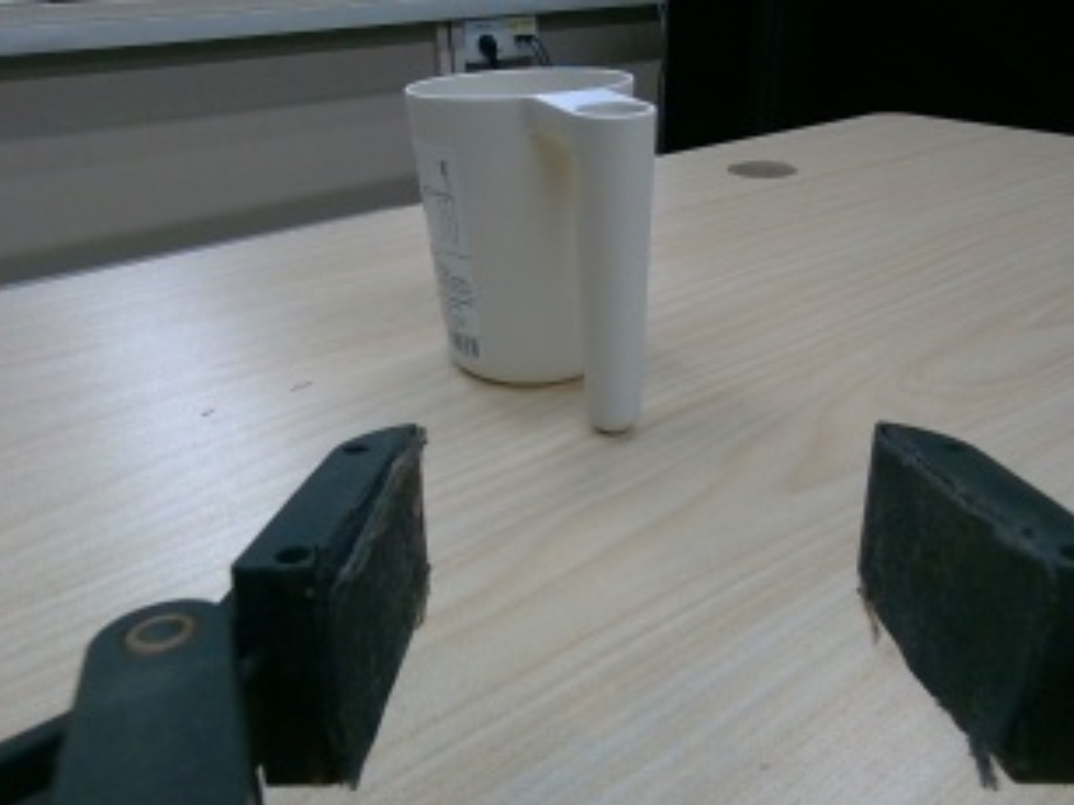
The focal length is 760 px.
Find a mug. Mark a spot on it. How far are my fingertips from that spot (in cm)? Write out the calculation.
Where the fingertips would meet: at (648, 471), depth ≈ 11.4 cm
Mug: at (537, 138), depth ≈ 22.1 cm
Ahead = object depth - fingertip depth = 22.1 - 11.4 = 10.7 cm
Right of the fingertips ≈ -2.3 cm
Down from the fingertips ≈ -9.0 cm
Straight-line distance = sqrt(ahead^2 + right^2 + down^2) = sqrt(10.7^2 + (-2.3)^2 + (-9.0)^2) = 14.2 cm
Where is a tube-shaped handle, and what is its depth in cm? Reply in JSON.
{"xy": [596, 124], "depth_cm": 18.7}
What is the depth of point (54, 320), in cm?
34.1
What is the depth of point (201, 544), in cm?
20.2
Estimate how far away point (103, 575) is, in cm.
19.2
